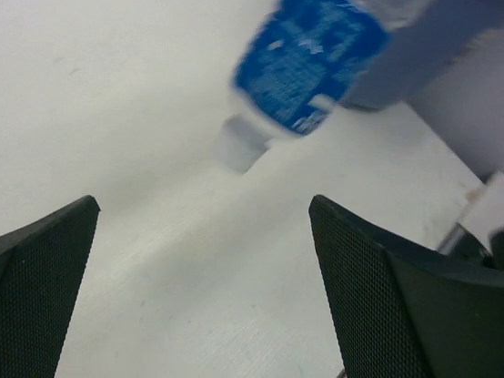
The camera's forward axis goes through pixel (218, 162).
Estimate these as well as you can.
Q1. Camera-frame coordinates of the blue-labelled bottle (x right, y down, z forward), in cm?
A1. [5.3, -6.5, 16.6]

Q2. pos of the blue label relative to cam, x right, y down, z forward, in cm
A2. [4.8, -5.7, 17.1]

